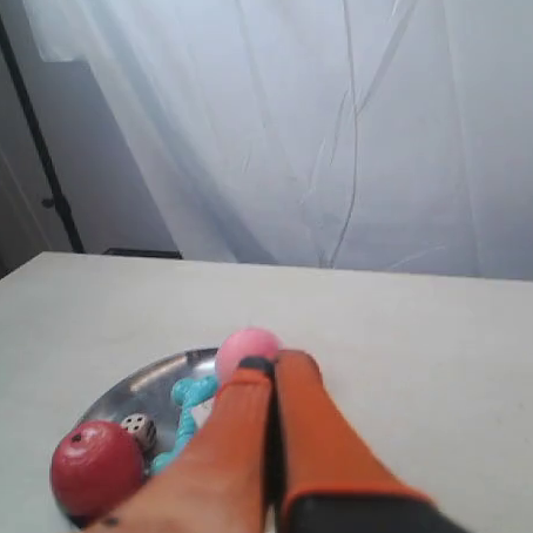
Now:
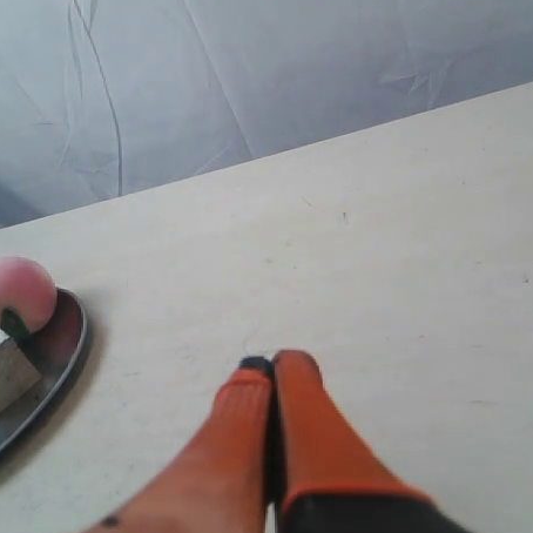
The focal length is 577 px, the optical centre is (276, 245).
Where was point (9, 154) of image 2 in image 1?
[252, 194]
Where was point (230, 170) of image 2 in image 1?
[459, 283]
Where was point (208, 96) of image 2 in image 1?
[450, 195]
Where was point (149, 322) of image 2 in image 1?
[367, 436]
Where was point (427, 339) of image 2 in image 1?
out of view
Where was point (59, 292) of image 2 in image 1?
hidden
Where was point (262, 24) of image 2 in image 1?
[529, 147]
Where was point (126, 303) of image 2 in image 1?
[345, 403]
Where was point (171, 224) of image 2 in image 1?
[394, 327]
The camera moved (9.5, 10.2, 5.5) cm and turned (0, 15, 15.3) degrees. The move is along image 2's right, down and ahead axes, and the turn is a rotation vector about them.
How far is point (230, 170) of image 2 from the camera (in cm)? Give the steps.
Same point in image 1: (459, 283)
Lens distortion: small
With the camera's turn undone = (459, 283) rotated by (0, -15, -15.3) degrees = (307, 253)
Shift in y = 253 - 170 = 83 px
Pixels from centre = 253 - 245 = 8 px
Depth = (focal length × move down - pixels from centre × move ahead) / shift = (577 × 10.2 - 8 × 5.5) / 83 = (5885.4 - 44) / 83 = 5841.4 / 83 = 70.4 cm
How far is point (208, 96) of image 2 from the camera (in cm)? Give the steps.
Same point in image 1: (450, 195)
Lens distortion: small
With the camera's turn undone = (450, 195) rotated by (0, -15, -15.3) degrees = (277, 174)
Shift in y = 174 - 96 = 78 px
Pixels from centre = 174 - 245 = -71 px
Depth = (focal length × move down - pixels from centre × move ahead) / shift = (577 × 10.2 - (-71) × 5.5) / 78 = (5885.4 - (-390.5)) / 78 = 6275.9 / 78 = 80.5 cm
